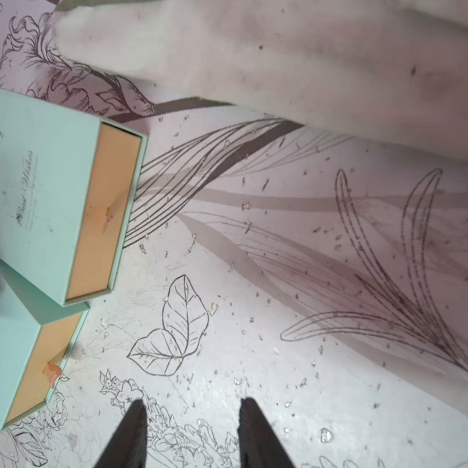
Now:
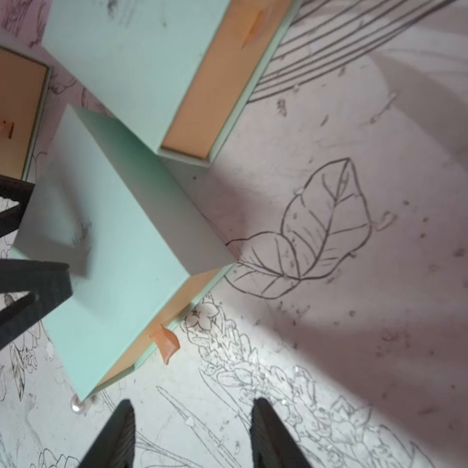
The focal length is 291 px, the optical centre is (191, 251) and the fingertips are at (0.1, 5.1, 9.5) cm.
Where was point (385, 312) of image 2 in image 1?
[231, 366]
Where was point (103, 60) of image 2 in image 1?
[20, 251]
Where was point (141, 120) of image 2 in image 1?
[49, 288]
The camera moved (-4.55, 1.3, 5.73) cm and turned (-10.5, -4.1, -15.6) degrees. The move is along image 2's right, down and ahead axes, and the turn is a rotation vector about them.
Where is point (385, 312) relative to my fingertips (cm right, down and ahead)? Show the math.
Match in image 1: (231, 366)
Lens distortion: small
With the camera's turn undone = (231, 366) rotated by (10.5, 4.1, 15.6) degrees = (225, 318)
Parallax in x = 225 − 385 = -160 px
Pixels from centre = 225 − 191 = 34 px
Depth = (focal length × move right − pixels from centre × move ahead) / parallax = (291 × (-4.55) − 34 × 5.73) / (-160) = (-1324.05 − 194.82) / (-160) = -1518.87 / (-160) = 9.5 cm
Right of the camera = (x − centre x) × depth / focal length = (385 − 191) × 9.5 / 291 = 6.3 cm
Down from the camera = (y − centre y) × depth / focal length = (312 − 251) × 9.5 / 291 = 2.0 cm
From the fingertips = (right, down, depth) − fingertips = (6.3, 2.0, 9.5) − (0.1, 5.1, 9.5) = (6.2, -3.1, 0.0) cm
Between the fingers? no
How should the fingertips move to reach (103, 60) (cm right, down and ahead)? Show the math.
Match in image 1: (20, 251)
Lens distortion: small, but non-square pixels can throw off triangulation
Estimated depth ≈ 11.2 cm
Right of the camera ≈ -3.4 cm
Down from the camera ≈ -6.8 cm
From the fingertips = (right, down, depth) − fingertips = (-3.4, -6.8, 11.2) − (0.1, 5.1, 9.5) = (-3.5, -11.9, 1.7) cm
Between the fingers? no
